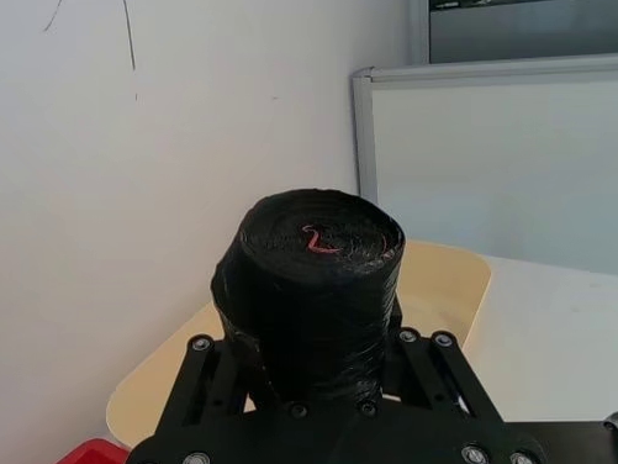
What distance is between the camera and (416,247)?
697 mm

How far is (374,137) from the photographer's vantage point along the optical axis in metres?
0.857

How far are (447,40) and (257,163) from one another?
2.123 feet

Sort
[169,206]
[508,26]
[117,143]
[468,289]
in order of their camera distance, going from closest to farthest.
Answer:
[117,143], [169,206], [468,289], [508,26]

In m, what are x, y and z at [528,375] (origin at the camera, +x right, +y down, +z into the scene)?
(0.265, 0.174, 0.574)

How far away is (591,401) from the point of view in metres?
0.532

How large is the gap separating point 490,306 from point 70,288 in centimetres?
56.4

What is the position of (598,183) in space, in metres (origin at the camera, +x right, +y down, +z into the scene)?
(0.444, -0.075, 0.739)

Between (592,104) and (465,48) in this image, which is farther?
(465,48)

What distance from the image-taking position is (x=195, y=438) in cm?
11.3

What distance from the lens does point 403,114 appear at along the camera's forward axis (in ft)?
2.689

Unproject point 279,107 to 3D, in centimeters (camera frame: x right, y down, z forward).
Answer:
(-3.9, -16.3, 64.9)

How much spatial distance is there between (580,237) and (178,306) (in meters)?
0.638

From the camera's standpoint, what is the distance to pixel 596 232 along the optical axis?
0.768 meters

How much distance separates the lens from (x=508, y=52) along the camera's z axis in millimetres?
1013

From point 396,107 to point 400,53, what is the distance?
0.231m

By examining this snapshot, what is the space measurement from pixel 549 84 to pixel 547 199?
7.02 inches

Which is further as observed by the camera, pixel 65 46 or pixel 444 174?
pixel 444 174

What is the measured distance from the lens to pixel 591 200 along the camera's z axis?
0.752 meters

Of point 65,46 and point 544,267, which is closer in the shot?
point 65,46

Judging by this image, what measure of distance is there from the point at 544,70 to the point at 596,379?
0.433 metres

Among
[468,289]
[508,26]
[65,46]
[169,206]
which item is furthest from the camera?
[508,26]

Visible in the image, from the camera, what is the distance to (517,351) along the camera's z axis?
61.9cm
